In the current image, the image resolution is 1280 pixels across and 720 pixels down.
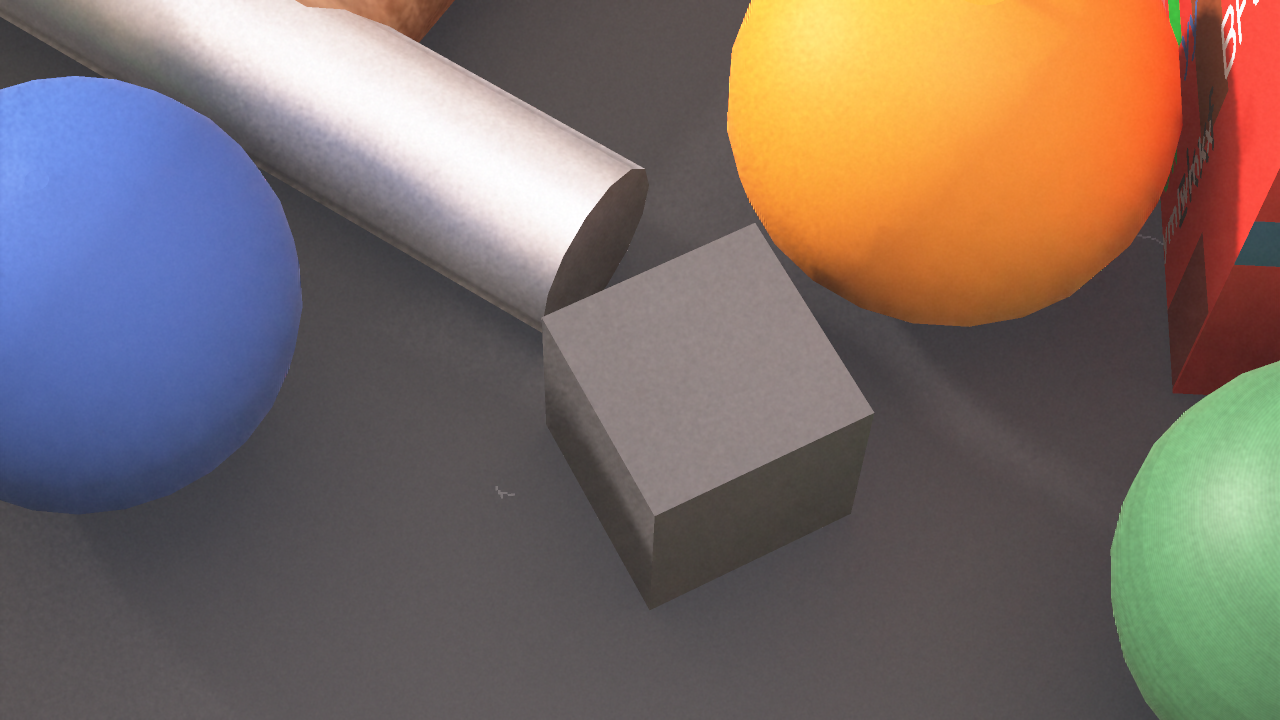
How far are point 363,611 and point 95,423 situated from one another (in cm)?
5.1

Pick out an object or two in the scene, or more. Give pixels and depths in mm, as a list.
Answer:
- ball (132, 295): 285 mm

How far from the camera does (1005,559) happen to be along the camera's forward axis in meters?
0.326

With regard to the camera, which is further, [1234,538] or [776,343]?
[776,343]

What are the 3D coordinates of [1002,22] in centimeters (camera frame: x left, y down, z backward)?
(-4.5, -4.2, -29.9)

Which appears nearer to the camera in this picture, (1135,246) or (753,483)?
(753,483)

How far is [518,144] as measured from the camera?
32.5cm

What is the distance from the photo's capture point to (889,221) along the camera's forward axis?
0.304 m

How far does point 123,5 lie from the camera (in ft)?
1.107

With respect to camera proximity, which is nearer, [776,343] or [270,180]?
[776,343]

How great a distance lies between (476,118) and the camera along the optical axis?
0.327 metres

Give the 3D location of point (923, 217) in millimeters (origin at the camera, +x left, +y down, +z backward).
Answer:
(-36, -18, -302)

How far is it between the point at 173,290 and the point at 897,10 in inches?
3.80

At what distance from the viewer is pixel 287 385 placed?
1.105ft

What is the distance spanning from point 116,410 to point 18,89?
0.044 metres

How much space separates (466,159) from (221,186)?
1.58 inches

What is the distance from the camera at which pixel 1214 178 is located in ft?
1.044

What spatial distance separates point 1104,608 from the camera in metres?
0.323
